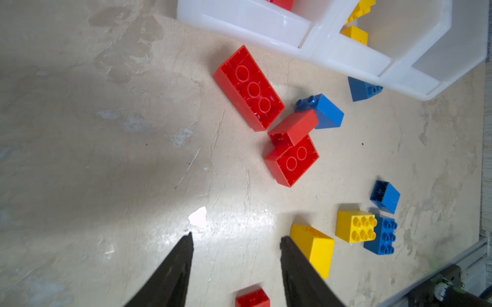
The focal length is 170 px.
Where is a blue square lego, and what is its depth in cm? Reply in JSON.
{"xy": [330, 115], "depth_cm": 17.7}
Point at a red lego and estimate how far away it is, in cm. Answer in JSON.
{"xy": [239, 78], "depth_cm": 15.3}
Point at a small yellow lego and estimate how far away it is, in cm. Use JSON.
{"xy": [315, 243], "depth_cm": 17.0}
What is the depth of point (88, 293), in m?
0.126
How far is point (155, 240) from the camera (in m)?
0.143
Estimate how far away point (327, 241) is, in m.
0.176
